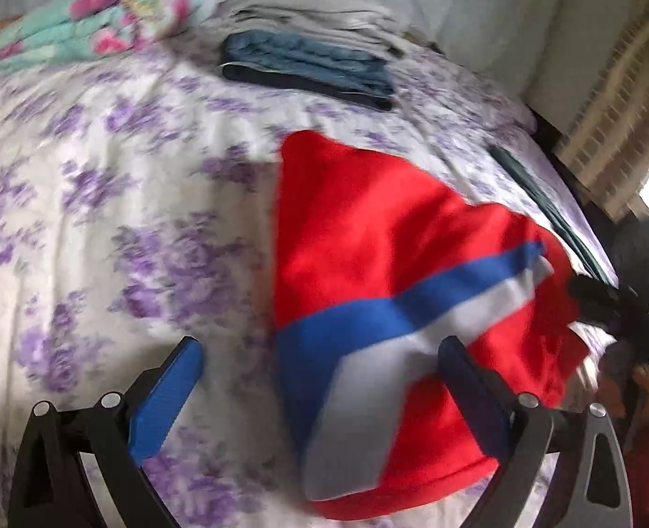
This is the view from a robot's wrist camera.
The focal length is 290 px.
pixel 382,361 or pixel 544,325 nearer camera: Pixel 382,361
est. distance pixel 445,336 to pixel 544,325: 8.0 centimetres
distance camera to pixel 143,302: 10.8 centimetres
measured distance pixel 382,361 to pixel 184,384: 7.2 centimetres
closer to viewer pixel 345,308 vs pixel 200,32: Pixel 345,308
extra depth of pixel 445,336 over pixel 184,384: 2.5 centimetres
